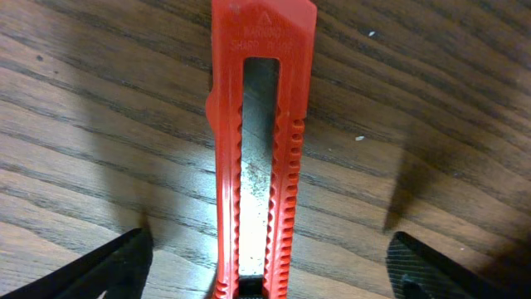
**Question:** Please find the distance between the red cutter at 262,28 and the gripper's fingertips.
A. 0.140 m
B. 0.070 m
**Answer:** B

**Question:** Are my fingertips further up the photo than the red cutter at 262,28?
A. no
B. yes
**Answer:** A

